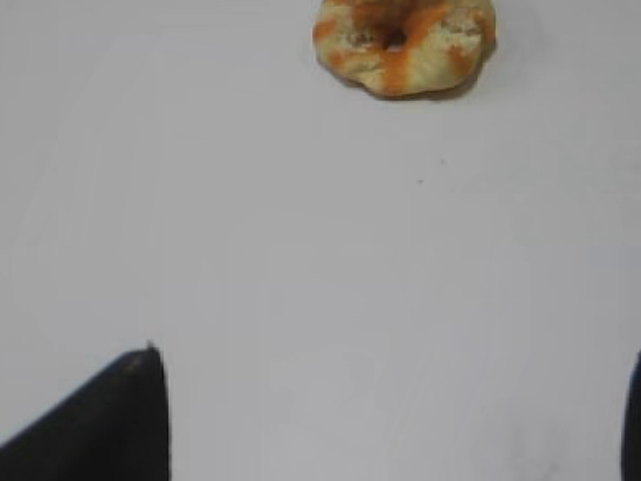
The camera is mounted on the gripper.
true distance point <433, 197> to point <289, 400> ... 5.2 inches.
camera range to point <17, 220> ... 17.4 inches.
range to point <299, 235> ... 16.5 inches.
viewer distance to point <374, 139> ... 17.8 inches.
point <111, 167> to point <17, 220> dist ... 2.2 inches.
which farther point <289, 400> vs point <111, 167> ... Point <111, 167>.
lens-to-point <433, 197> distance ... 16.8 inches.
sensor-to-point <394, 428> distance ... 14.0 inches.
